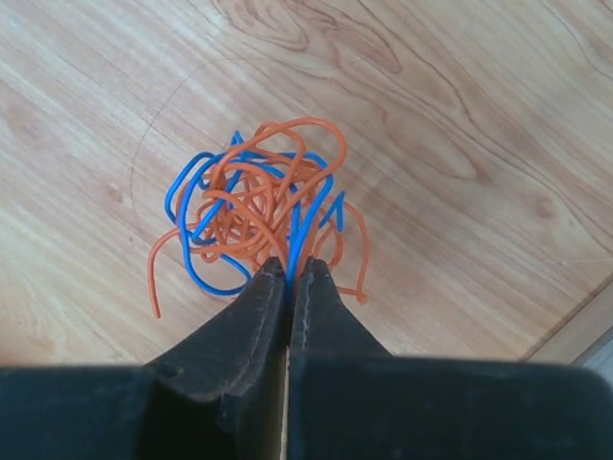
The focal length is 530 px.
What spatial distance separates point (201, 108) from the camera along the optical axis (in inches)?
8.63

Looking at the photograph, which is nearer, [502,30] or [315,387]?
[315,387]

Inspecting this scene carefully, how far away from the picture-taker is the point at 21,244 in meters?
0.250

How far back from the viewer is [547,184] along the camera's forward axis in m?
0.209

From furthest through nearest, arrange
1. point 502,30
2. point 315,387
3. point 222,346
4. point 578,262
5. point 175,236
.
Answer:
point 175,236 → point 578,262 → point 502,30 → point 222,346 → point 315,387

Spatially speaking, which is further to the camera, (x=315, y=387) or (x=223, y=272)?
(x=223, y=272)

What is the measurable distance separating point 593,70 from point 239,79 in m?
0.136

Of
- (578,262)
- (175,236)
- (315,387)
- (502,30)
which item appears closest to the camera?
(315,387)

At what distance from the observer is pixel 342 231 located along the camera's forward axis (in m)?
0.225

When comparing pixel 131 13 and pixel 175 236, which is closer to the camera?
pixel 131 13

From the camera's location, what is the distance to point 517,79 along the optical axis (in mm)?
199

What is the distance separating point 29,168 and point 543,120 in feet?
0.721

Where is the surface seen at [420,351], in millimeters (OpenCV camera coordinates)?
(51, 54, 239)

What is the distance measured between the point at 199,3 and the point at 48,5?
65 mm

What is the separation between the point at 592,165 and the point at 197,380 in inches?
7.46

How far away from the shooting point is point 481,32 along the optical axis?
19.6cm

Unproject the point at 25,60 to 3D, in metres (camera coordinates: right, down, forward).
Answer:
(-0.120, -0.072, 0.223)

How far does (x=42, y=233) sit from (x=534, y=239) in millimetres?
218

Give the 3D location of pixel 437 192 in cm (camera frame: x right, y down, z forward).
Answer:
(5.4, -1.5, 21.7)

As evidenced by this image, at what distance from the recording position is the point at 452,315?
232 millimetres

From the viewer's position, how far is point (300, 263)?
0.443ft

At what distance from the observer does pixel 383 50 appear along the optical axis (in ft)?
0.664

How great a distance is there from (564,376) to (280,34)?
7.64 inches
